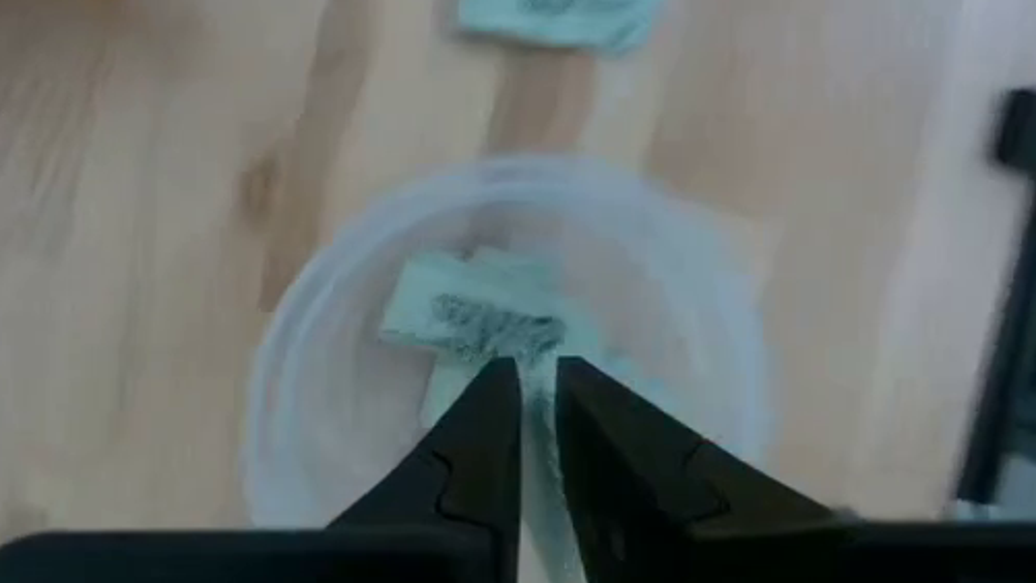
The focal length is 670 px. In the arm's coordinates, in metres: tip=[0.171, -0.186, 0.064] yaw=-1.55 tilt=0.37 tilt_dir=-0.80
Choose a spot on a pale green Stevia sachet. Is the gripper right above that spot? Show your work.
Pale green Stevia sachet: at (470, 315)
Spot straight below the gripper: (439, 310)
Offset right in the image ≈ 0.008 m
Offset up in the image ≈ -0.001 m
Image right, in the arm's axes = (cos(yaw), sin(yaw)) = (cos(-1.55), sin(-1.55)) = (0.021, -1.000)
Image up, in the arm's axes = (-sin(yaw), cos(yaw)) = (1.000, 0.021)
Move = offset right * image right + offset up * image up = 0.008 * (0.021, -1.000) + (-0.001) * (1.000, 0.021) = (-0.001, -0.008) m
Target = tip + move = (0.171, -0.186) + (-0.001, -0.008) = (0.170, -0.194) m
Length of the move = sqrt((-0.001)^2 + (-0.008)^2) = 0.008 m
Lined up (within 0.02 m)? 0.008 < 0.02, so yes
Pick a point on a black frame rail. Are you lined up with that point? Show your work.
Black frame rail: at (1022, 321)
Spot straight below the gripper: (439, 310)
Offset right in the image ≈ 0.215 m
Offset up in the image ≈ -0.016 m
Image right, in the arm's axes = (cos(yaw), sin(yaw)) = (cos(-1.55), sin(-1.55)) = (0.021, -1.000)
Image up, in the arm's axes = (-sin(yaw), cos(yaw)) = (1.000, 0.021)
Move = offset right * image right + offset up * image up = 0.215 * (0.021, -1.000) + (-0.016) * (1.000, 0.021) = (-0.011, -0.215) m
Target = tip + move = (0.171, -0.186) + (-0.011, -0.215) = (0.160, -0.401) m
Length of the move = sqrt((-0.011)^2 + (-0.215)^2) = 0.215 m
Lined up (within 0.02 m)? 0.215 >= 0.02, so no
